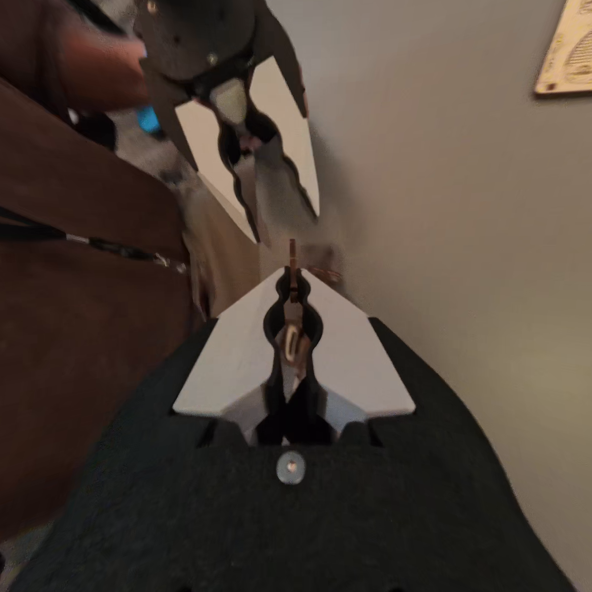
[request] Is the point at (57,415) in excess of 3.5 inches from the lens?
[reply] Yes
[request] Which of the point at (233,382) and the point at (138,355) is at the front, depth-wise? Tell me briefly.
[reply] The point at (233,382).
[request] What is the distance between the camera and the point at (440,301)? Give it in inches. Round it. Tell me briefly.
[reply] The point at (440,301) sits about 7 inches away.
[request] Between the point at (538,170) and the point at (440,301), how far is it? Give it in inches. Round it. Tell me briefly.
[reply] About 4 inches apart.
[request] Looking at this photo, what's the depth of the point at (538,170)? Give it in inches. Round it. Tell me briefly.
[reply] 7 inches.
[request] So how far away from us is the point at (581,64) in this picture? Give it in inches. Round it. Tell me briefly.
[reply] Looks like 6 inches.
